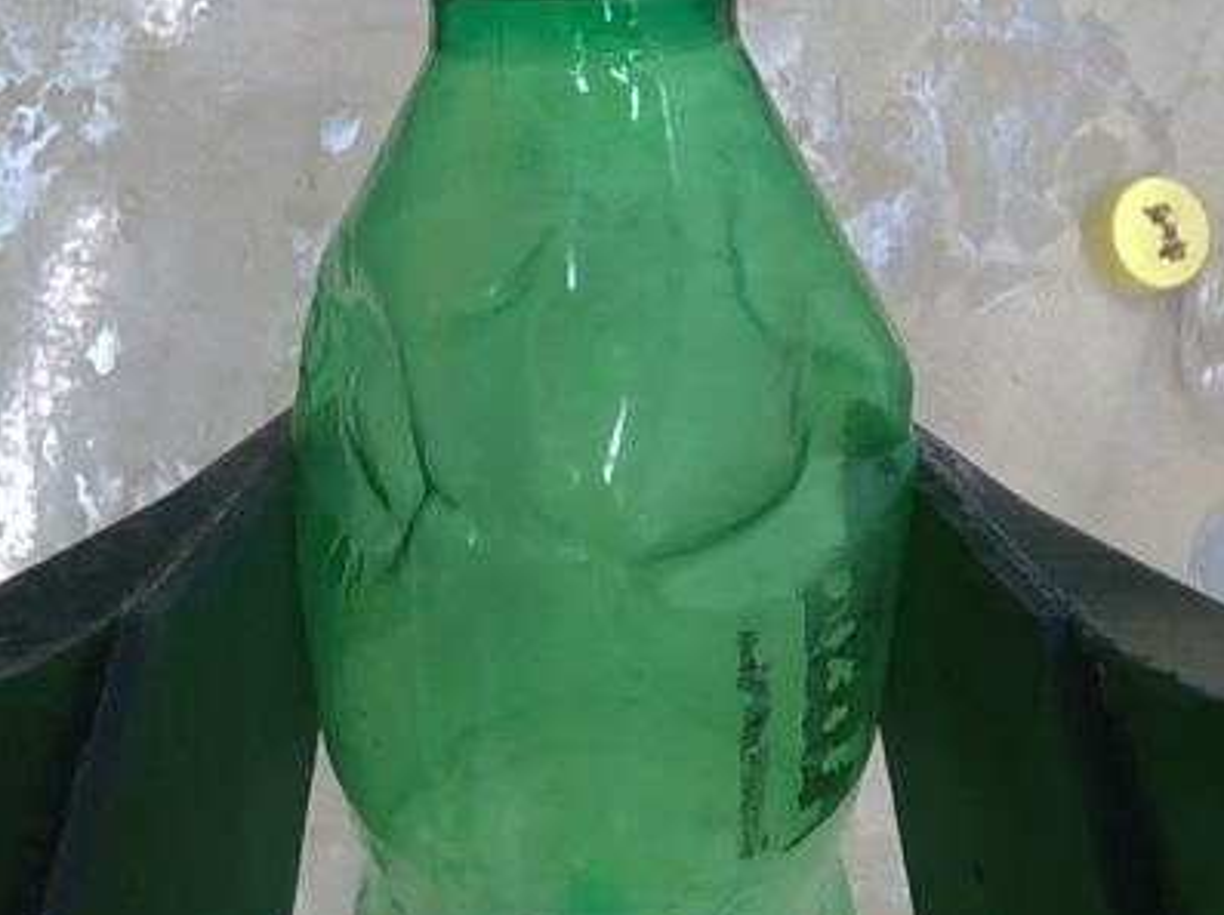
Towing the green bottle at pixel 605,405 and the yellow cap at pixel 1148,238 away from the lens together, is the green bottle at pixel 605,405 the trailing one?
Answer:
yes
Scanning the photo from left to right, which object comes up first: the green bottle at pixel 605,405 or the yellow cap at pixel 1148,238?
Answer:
the green bottle
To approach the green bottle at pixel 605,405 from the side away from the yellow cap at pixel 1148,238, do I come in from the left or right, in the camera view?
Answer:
left
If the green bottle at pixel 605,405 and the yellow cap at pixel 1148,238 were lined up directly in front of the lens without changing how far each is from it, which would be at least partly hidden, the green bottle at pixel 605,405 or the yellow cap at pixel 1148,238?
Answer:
the yellow cap
